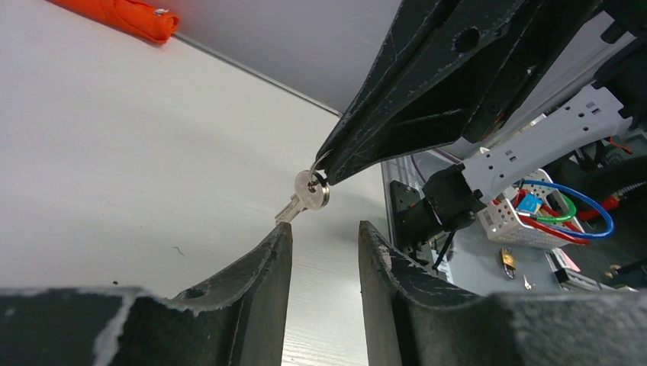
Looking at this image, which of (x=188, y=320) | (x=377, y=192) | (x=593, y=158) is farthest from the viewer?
(x=593, y=158)

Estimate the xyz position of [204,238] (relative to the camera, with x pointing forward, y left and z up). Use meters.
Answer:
(0.385, 0.146, -0.063)

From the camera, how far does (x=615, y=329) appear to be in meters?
0.03

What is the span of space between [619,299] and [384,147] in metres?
0.14

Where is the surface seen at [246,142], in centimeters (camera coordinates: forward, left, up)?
(50.6, 12.6, 6.4)

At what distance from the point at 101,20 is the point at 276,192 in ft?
1.20

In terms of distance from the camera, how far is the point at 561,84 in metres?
0.63

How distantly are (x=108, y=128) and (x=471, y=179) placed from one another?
48.4cm

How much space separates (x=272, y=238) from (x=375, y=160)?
0.238ft

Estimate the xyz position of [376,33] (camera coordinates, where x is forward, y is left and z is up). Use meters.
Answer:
(0.640, -0.093, 0.294)

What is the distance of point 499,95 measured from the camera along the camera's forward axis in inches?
6.00

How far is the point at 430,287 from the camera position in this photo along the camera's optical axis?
76 millimetres

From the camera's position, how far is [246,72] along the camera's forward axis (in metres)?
0.61

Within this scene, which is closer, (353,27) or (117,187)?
(117,187)

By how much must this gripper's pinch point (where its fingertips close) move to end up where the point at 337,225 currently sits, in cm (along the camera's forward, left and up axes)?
(35.9, -1.6, -4.5)

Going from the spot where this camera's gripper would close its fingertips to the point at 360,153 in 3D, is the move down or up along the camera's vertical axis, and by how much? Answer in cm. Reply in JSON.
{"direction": "up", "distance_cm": 3.2}

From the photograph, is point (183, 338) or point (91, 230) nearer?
point (183, 338)

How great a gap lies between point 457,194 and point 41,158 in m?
0.51

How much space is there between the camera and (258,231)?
428 mm

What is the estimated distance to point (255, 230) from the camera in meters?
0.43

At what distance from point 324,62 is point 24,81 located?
48.1 centimetres

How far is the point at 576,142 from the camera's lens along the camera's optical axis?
406mm

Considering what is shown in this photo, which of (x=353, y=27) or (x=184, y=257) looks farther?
(x=353, y=27)

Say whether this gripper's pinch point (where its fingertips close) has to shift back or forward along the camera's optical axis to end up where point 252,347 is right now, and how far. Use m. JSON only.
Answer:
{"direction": "back", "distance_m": 0.082}

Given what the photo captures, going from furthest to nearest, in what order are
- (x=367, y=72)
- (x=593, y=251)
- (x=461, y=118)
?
(x=593, y=251)
(x=367, y=72)
(x=461, y=118)

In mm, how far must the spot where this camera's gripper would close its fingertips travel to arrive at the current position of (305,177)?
25

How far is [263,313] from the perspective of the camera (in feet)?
0.26
